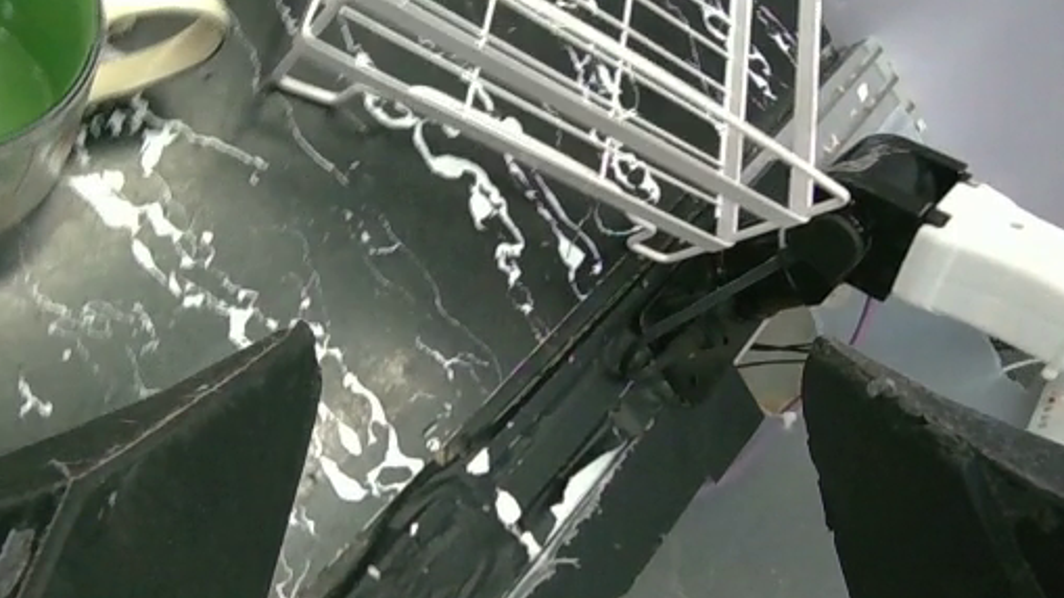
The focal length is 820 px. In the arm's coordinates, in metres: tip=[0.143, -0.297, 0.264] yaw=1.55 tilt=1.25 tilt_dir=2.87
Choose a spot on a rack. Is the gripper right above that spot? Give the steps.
Rack: at (532, 5)
Where the gripper would land: (204, 434)
Gap right in the image: about 0.061 m
Gap up in the image: about 0.150 m
Image right, in the arm's axes = (cos(yaw), sin(yaw)) = (cos(1.55), sin(1.55)) = (0.021, 1.000)
Image up, in the arm's axes = (-sin(yaw), cos(yaw)) = (-1.000, 0.021)
Move = gap right * image right + gap up * image up = 0.061 * (0.021, 1.000) + 0.150 * (-1.000, 0.021) = (-0.149, 0.064) m
Goal = tip + move = (0.143, -0.297) + (-0.149, 0.064) = (-0.006, -0.233) m
Distance to move = sqrt((-0.149)^2 + 0.064^2) = 0.162 m
Lined up (within 0.02 m)? 0.162 >= 0.02, so no
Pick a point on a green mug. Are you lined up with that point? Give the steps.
Green mug: at (17, 13)
Where the gripper would land: (204, 434)
Gap right in the image: about -0.094 m
Gap up in the image: about 0.143 m
Image right, in the arm's axes = (cos(yaw), sin(yaw)) = (cos(1.55), sin(1.55)) = (0.021, 1.000)
Image up, in the arm's axes = (-sin(yaw), cos(yaw)) = (-1.000, 0.021)
Move = gap right * image right + gap up * image up = -0.094 * (0.021, 1.000) + 0.143 * (-1.000, 0.021) = (-0.145, -0.091) m
Goal = tip + move = (0.143, -0.297) + (-0.145, -0.091) = (-0.002, -0.388) m
Distance to move = sqrt((-0.145)^2 + (-0.091)^2) = 0.171 m
Lined up (within 0.02 m)? 0.171 >= 0.02, so no
